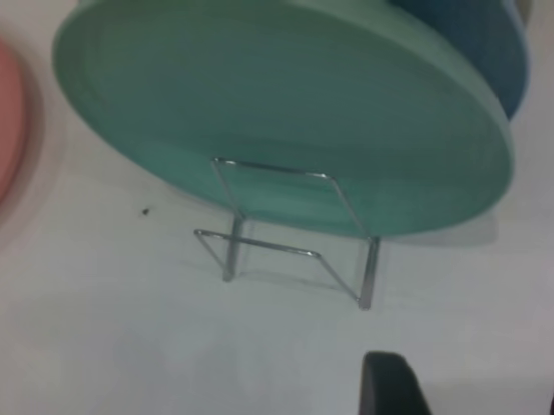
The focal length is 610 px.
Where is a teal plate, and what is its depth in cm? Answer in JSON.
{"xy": [344, 89], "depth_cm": 23.4}
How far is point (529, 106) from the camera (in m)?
0.355
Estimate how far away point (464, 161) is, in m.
0.252
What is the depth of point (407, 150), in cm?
26.3
